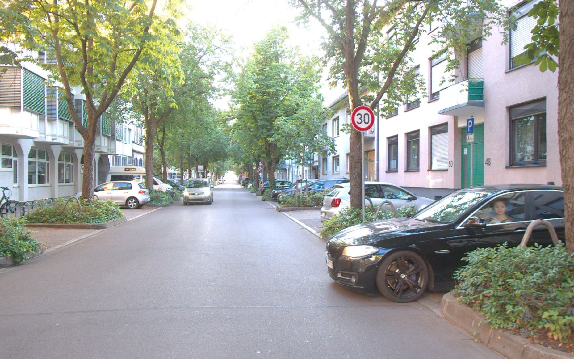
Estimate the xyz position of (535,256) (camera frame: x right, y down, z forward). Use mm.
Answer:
(2420, 713, 4812)

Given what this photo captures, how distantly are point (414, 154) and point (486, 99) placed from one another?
8.70 meters

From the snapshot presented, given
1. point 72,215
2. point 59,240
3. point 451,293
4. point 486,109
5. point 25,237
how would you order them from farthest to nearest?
point 486,109 > point 72,215 > point 59,240 > point 25,237 > point 451,293

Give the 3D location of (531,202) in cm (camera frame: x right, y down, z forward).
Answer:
(332, 30, 672)

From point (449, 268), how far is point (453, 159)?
46.5 ft

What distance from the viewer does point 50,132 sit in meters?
27.8

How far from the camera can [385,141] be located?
29.6 metres

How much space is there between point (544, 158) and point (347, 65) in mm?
7234

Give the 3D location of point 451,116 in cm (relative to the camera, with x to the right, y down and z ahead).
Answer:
(685, -250, 2068)

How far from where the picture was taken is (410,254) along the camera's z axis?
21.2 ft

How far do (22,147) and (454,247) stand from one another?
993 inches

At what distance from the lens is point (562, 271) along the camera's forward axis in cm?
450

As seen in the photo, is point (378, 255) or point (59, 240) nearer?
point (378, 255)

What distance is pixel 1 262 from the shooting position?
9.14 m

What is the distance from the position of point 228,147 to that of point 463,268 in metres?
73.3

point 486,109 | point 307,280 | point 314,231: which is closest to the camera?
point 307,280

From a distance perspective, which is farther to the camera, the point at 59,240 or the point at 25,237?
the point at 59,240

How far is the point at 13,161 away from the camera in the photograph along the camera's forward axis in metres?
25.6

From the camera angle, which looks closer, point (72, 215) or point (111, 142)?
point (72, 215)

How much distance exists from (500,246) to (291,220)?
14495 mm

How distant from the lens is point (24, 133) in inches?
917

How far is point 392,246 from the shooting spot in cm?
645

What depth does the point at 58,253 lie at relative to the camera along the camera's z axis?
11.3 metres
